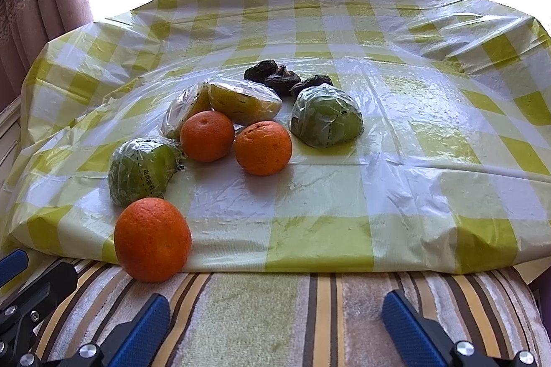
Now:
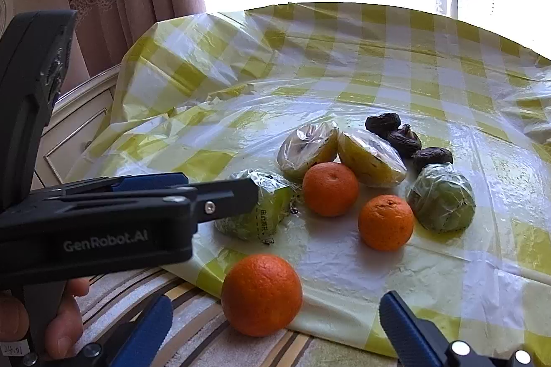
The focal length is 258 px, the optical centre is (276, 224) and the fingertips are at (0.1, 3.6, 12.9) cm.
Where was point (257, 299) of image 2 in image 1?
[139, 230]
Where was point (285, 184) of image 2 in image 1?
[162, 143]
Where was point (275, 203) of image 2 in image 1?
[156, 161]
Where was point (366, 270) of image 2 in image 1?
[254, 197]
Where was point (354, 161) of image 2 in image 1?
[223, 104]
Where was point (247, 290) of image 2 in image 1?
[129, 225]
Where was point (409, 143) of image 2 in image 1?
[286, 80]
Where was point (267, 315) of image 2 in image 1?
[153, 246]
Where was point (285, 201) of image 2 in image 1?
[168, 159]
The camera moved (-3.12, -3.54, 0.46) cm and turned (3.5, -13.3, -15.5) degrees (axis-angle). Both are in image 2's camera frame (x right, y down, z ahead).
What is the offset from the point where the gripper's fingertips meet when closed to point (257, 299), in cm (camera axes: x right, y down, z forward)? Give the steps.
Same point in image 1: (139, 230)
Lens distortion: significant, but it mostly cancels in the depth
Without the rotation = (139, 230) rotated by (-3.5, 13.3, 15.5) degrees = (209, 218)
Shift in y = 218 − 299 = -81 px
Pixels from centre = 218 − 224 = -6 px
Depth = (focal length × move down − pixels from centre × move ahead) / shift = (258 × (-3.54) − (-6) × 0.46) / (-81) = (-913.32 − (-2.76)) / (-81) = -910.56 / (-81) = 11.2 cm
Right of the camera = (x − centre x) × depth / focal length = (257 − 276) × 11.2 / 258 = -0.8 cm
Down from the camera = (y − centre y) × depth / focal length = (299 − 224) × 11.2 / 258 = 3.3 cm
Offset = (right, down, depth) − fingertips = (-0.8, 3.3, 11.2) − (0.1, 3.6, 12.9) = (-0.9, -0.3, -1.7) cm
Would closing now pinch that exact spot? yes
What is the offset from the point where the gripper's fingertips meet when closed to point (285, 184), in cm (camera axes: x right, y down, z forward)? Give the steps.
Same point in image 1: (162, 143)
Lens distortion: too large to triangulate
Estimated depth ≈ 18.5 cm
Right of the camera = (x − centre x) × depth / focal length = (285 − 276) × 18.5 / 258 = 0.6 cm
Down from the camera = (y − centre y) × depth / focal length = (184 − 224) × 18.5 / 258 = -2.9 cm
Offset = (right, down, depth) − fingertips = (0.6, -2.9, 18.5) − (0.1, 3.6, 12.9) = (0.5, -6.5, 5.6) cm
Would closing now pinch that exact spot? no
